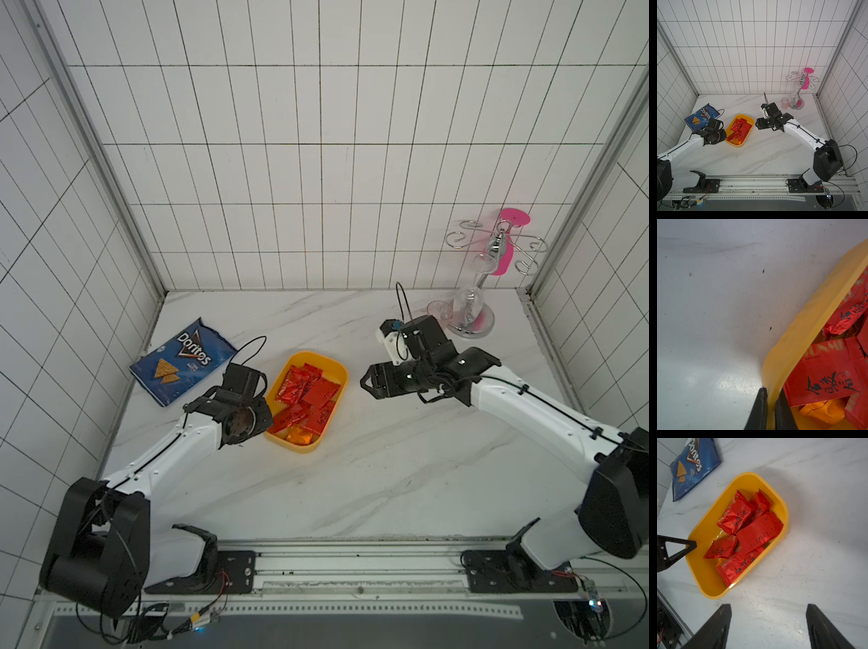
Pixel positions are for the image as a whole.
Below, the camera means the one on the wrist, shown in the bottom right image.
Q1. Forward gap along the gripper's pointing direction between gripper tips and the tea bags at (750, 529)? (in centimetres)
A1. Something like 17.6 cm.

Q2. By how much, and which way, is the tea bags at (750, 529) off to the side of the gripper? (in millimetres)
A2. Maybe 44 mm to the left.

